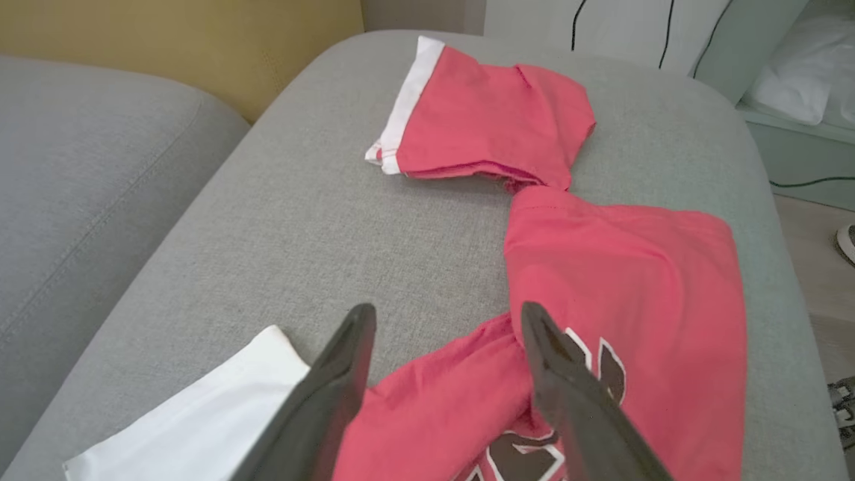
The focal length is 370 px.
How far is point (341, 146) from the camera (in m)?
0.321
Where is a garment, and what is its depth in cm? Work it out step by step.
Pixel: (492, 120)
Edges: (395, 102), (578, 151)
Size in the image = sqrt((578 - 395)^2 + (151 - 102)^2) = 189 px
Actual size: about 14.9 cm
Depth = focal length * actual size / size in the image = 370 * 14.9 / 189 = 29.2 cm
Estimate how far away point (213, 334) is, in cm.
23.2
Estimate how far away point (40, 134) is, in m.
0.378
